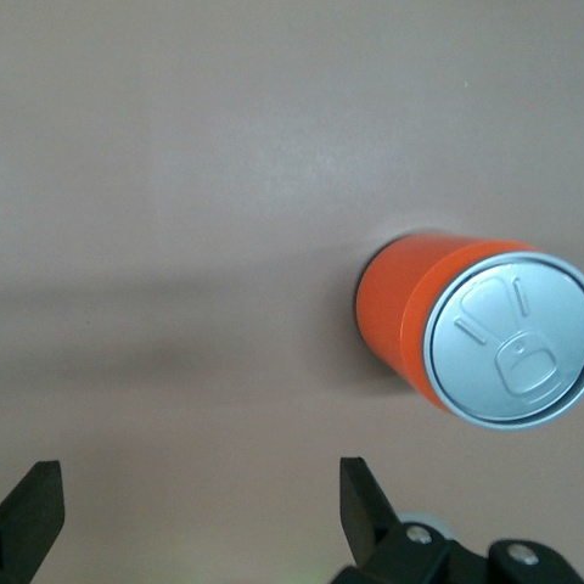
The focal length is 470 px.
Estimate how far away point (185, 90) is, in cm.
57.7
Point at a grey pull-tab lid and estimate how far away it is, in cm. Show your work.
Position in the image: (515, 333)
Endpoints: (515, 252), (515, 427)
Size in pixels = 427 − 252 = 175 px
Real size ≈ 16.3 cm
Distance = focal length × real size ÷ size in pixels = 470 × 16.3 ÷ 175 = 43.8 cm
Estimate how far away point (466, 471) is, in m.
0.664
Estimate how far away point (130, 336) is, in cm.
62.9
